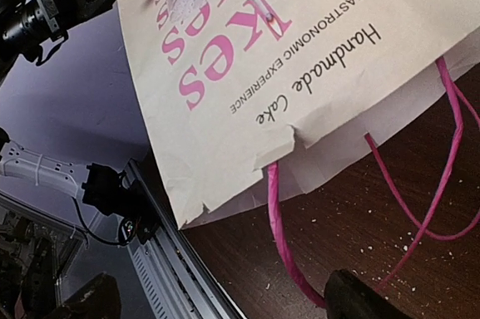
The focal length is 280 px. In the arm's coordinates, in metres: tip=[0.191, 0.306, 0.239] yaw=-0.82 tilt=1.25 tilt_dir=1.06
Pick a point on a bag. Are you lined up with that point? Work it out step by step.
Bag: at (274, 51)
Where the gripper would land if it went straight down: (379, 303)
Error right in the image: about 0.050 m (measured parallel to the ground, though from here the point appears left of the landing spot)
Error up in the image: about 0.071 m
Image right, in the arm's axes = (cos(yaw), sin(yaw)) = (cos(-0.82), sin(-0.82)) = (0.682, -0.731)
Image up, in the arm's axes = (-sin(yaw), cos(yaw)) = (0.731, 0.682)
Move = error right * image right + error up * image up = 0.050 * (0.682, -0.731) + 0.071 * (0.731, 0.682) = (0.086, 0.012) m
Goal = tip + move = (0.191, 0.306) + (0.086, 0.012) = (0.277, 0.318) m
Distance to move = sqrt(0.086^2 + 0.012^2) = 0.087 m
Lined up (within 0.02 m)? 0.087 >= 0.02, so no
